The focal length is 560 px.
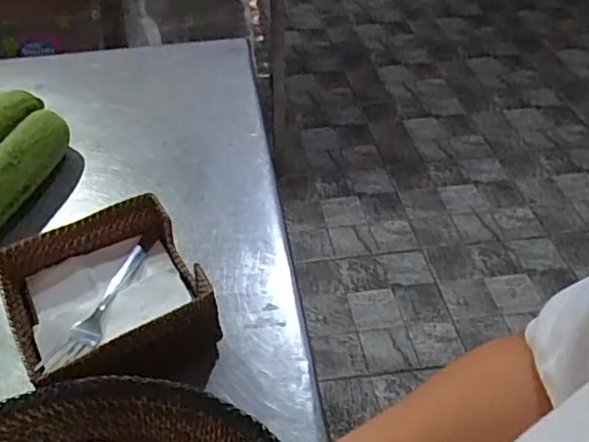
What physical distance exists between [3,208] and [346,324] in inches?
46.67

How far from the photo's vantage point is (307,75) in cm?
260.5

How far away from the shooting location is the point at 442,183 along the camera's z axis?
2078 millimetres

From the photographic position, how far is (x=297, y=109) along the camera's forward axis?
92.26 inches

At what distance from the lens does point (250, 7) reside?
2142 millimetres

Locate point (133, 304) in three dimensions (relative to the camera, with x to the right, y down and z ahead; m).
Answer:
(-0.139, 0.072, 0.471)

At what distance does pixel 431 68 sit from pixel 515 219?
41.30 inches

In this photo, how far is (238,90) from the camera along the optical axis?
0.793 metres

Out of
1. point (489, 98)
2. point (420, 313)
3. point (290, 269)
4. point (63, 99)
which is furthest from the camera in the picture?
point (489, 98)

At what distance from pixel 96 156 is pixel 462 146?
1.849m

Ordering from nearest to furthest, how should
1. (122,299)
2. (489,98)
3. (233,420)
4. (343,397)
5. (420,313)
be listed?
1. (233,420)
2. (122,299)
3. (343,397)
4. (420,313)
5. (489,98)

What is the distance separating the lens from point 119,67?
0.839 metres

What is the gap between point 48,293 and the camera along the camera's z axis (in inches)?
19.22

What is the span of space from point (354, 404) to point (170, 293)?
1.070 m

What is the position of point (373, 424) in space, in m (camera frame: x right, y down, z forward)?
(0.041, 0.108, 0.299)

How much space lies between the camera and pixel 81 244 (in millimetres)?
517

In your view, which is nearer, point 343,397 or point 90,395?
point 90,395

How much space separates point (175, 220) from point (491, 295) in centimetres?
134.0

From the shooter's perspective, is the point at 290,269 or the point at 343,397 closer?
the point at 290,269

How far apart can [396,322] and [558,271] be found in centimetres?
57.1

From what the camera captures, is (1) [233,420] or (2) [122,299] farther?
(2) [122,299]

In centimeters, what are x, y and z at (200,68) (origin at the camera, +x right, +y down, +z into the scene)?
(-13.9, -22.1, 82.1)

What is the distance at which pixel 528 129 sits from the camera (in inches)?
94.98
